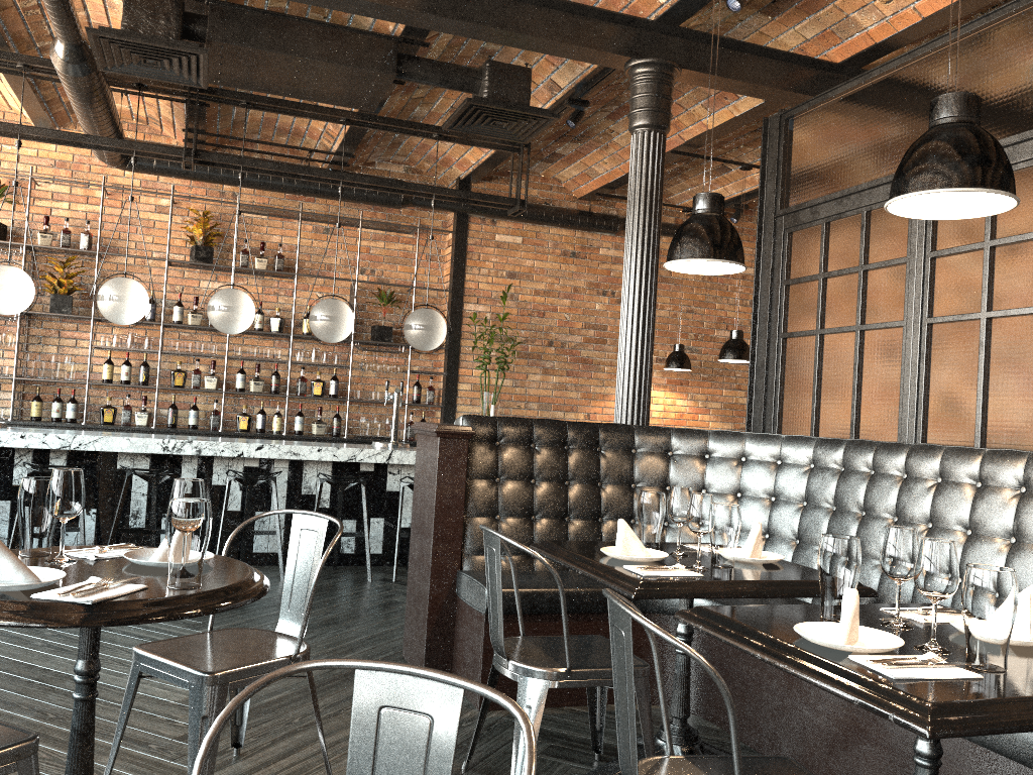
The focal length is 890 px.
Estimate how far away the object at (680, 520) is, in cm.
319.1
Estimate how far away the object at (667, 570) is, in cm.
281.3
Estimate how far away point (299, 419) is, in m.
8.466
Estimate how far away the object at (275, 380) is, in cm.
843.4
